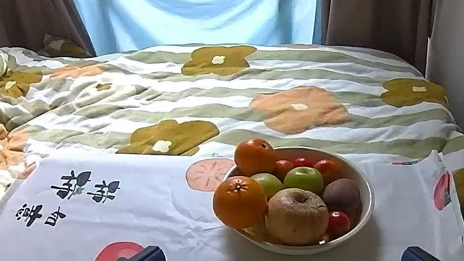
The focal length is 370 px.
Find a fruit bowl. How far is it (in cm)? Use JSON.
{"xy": [255, 234], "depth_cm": 44.4}
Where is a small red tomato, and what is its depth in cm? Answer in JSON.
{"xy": [340, 225], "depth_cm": 43.0}
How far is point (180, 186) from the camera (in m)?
0.54
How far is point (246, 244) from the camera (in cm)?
44.9
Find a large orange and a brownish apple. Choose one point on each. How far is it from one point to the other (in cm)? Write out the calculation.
Large orange: at (239, 199), depth ~ 40.6 cm
Brownish apple: at (296, 216), depth ~ 39.7 cm
Offset across the image ~ 6.6 cm
Depth offset = 40.6 - 39.7 = 0.9 cm
Total distance = sqrt(offset across the image**2 + depth offset**2) = sqrt(6.6**2 + 0.9**2) = 6.7 cm
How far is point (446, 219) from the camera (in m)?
0.45
